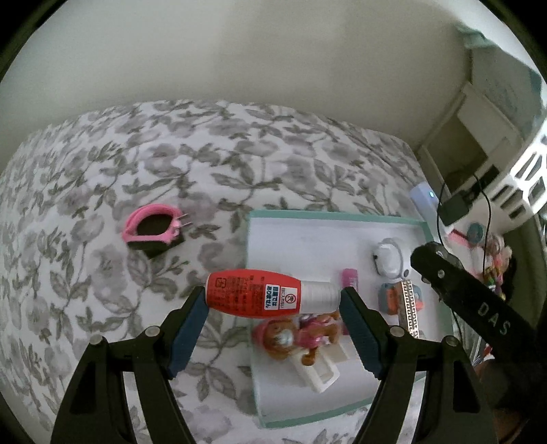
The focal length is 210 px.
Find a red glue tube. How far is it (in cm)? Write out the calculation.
Pixel: (248, 293)
Edges: (270, 317), (274, 272)
Size in pixels = sqrt((274 - 270)^2 + (317 - 272)^2) = 45 px
True size ≈ 2.4 cm
Depth = focal length * true size / size in pixels = 210 * 2.4 / 45 = 11.2 cm
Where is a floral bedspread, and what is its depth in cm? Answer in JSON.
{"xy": [219, 161], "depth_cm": 29.7}
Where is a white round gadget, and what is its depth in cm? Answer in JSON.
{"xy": [392, 253], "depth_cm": 24.2}
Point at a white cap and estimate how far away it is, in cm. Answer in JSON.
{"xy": [320, 298], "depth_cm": 10.9}
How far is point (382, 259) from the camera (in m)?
0.26
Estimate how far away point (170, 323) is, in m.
0.08
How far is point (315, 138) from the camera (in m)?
0.37
